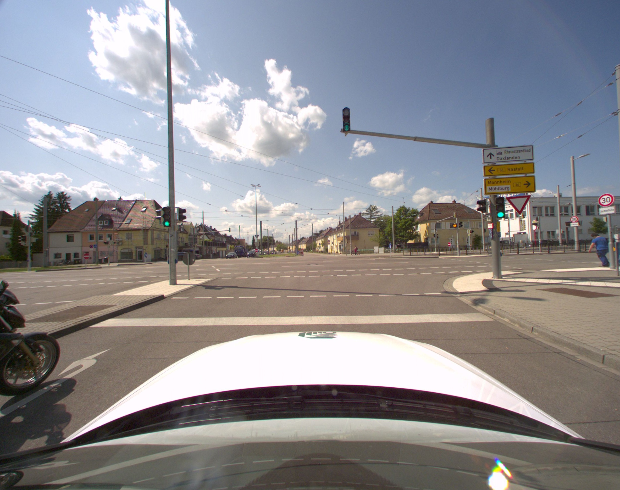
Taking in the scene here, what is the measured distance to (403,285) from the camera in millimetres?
8637

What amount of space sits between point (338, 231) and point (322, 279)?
184ft

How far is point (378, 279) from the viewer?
988 cm

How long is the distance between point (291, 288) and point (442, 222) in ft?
148

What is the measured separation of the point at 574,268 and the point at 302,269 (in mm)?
13731

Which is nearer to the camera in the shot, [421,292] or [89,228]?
[421,292]

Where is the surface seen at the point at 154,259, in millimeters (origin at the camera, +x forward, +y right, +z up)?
(45414, -31238, -3092)

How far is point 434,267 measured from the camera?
1315 cm

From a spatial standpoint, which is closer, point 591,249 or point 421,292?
point 421,292

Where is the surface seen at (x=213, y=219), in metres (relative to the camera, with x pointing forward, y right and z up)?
(32.92, -14.37, 3.42)

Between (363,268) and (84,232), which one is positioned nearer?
(363,268)

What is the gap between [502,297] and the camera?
607 cm

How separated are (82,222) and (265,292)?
187 feet

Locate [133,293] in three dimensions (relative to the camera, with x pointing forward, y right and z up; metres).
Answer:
(7.70, -6.00, -1.64)

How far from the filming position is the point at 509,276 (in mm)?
9344

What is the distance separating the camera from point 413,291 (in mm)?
7467

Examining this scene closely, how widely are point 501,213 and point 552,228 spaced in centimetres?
914

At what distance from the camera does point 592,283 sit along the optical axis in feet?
23.6

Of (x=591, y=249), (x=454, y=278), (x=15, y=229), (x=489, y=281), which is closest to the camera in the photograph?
(x=489, y=281)

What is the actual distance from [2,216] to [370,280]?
74653mm

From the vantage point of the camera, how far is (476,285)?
7.92 metres

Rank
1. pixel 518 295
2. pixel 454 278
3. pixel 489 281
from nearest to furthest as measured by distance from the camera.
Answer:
1. pixel 518 295
2. pixel 489 281
3. pixel 454 278

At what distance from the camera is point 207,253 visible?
57381mm
